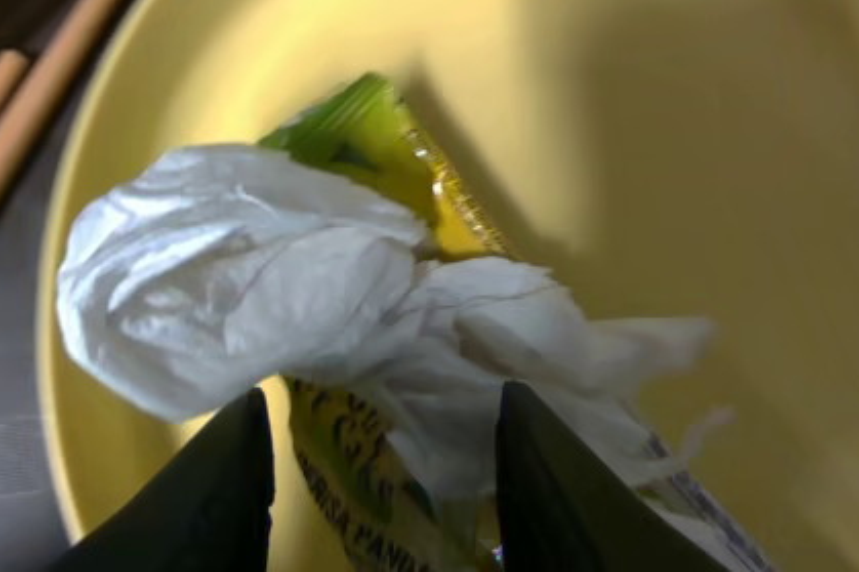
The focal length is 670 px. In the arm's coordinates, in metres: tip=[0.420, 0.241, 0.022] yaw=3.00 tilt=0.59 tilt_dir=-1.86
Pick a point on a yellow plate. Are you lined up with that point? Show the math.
Yellow plate: at (693, 21)
Spot straight below the gripper: (366, 438)
Offset right in the image ≈ 0.069 m
Offset up in the image ≈ 0.077 m
Image right, in the arm's axes = (cos(yaw), sin(yaw)) = (cos(3.00), sin(3.00)) = (-0.990, 0.141)
Image up, in the arm's axes = (-sin(yaw), cos(yaw)) = (-0.141, -0.990)
Move = offset right * image right + offset up * image up = 0.069 * (-0.990, 0.141) + 0.077 * (-0.141, -0.990) = (-0.079, -0.067) m
New position = tip + move = (0.420, 0.241) + (-0.079, -0.067) = (0.341, 0.174) m
Distance to move = sqrt((-0.079)^2 + (-0.067)^2) = 0.104 m
Lined up (within 0.02 m)? 0.104 >= 0.02, so no
